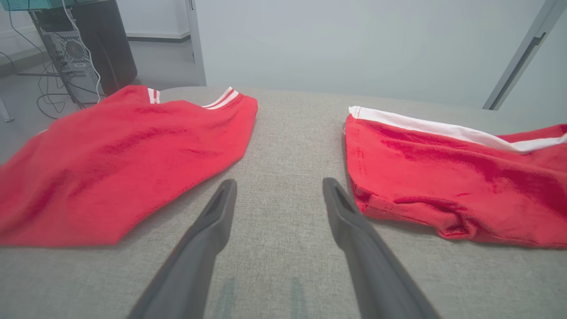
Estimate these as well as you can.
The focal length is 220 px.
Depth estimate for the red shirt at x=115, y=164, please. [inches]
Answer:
7.1
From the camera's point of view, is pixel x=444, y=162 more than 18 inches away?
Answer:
no
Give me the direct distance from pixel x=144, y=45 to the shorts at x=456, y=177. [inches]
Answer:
117.9
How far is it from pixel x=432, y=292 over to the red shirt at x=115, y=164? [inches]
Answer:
10.4
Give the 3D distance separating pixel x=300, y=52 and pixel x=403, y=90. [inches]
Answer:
13.9
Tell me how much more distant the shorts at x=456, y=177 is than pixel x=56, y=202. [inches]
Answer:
2.1
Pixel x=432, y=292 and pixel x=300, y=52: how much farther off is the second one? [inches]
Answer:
19.1
